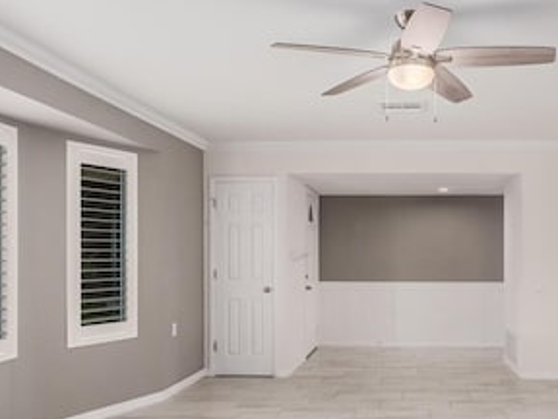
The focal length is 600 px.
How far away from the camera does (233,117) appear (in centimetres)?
526

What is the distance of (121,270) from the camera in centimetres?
524

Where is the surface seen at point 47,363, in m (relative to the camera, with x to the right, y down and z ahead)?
(-1.62, 1.12, 4.61)

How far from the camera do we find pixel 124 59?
3865 mm

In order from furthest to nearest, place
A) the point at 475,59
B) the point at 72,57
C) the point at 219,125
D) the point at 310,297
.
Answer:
the point at 310,297
the point at 219,125
the point at 72,57
the point at 475,59

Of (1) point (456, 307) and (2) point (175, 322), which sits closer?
(2) point (175, 322)

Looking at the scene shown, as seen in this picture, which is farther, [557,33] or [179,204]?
[179,204]

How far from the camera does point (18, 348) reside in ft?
14.4

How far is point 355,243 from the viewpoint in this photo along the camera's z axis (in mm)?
8354

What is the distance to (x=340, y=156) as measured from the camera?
6.16 metres

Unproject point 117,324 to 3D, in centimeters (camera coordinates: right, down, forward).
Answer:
(-128, 95, 515)

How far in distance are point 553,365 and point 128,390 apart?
13.2 ft

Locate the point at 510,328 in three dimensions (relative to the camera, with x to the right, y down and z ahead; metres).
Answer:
(2.65, 1.37, 6.45)

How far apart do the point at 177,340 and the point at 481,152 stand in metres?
3.52

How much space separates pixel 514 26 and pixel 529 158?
3.24 metres

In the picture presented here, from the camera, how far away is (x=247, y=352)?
20.9ft

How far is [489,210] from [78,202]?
213 inches

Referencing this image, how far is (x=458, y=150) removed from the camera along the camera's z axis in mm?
5958

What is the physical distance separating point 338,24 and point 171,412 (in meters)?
3.47

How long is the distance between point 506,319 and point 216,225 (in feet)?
11.7

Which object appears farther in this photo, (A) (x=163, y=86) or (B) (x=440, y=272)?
(B) (x=440, y=272)

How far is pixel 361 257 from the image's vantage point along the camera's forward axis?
327 inches

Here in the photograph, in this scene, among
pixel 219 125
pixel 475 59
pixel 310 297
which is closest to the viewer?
pixel 475 59
